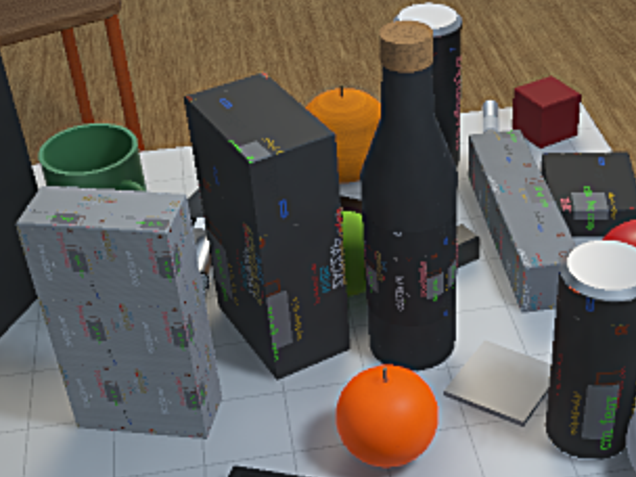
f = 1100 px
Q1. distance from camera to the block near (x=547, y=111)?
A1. 93.1 centimetres, roughly.

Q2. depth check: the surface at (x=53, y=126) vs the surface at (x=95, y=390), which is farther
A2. The farther one is the surface at (x=53, y=126).

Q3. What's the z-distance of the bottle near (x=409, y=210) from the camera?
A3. Its depth is about 66.0 centimetres.

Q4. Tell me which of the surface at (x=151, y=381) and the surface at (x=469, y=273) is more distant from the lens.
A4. Looks like the surface at (x=469, y=273).

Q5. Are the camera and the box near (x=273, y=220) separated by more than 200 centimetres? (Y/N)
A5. N

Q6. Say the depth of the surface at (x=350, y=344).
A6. Roughly 76.4 centimetres.

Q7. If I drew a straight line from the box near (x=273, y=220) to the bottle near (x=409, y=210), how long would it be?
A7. My estimate is 8.2 centimetres.

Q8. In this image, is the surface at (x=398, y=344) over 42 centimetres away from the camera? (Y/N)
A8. Y

